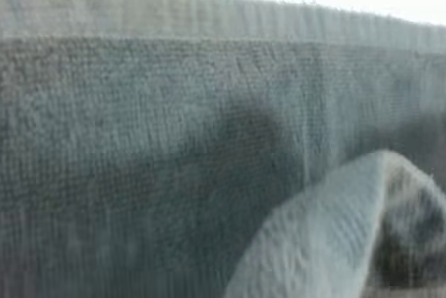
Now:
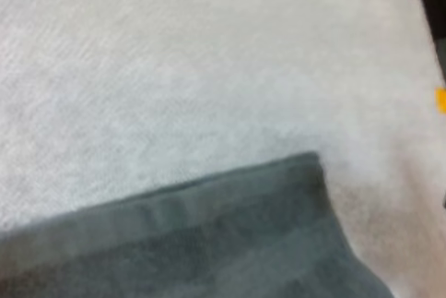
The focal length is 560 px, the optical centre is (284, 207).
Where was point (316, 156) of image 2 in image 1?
out of view
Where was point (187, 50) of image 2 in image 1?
out of view
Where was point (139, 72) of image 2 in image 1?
out of view
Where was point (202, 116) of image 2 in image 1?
out of view
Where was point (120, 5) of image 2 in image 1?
out of view
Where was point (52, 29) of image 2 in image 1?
out of view
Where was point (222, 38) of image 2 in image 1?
out of view
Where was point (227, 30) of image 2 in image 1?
out of view
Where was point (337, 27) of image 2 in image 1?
out of view
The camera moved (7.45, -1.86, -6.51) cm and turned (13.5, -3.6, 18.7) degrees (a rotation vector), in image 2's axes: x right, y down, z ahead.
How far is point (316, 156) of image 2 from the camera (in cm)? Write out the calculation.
Match in image 1: out of view, so can't triangulate
Depth ≈ 39.9 cm
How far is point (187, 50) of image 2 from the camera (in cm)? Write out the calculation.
Match in image 1: out of view, so can't triangulate
Depth ≈ 32.5 cm
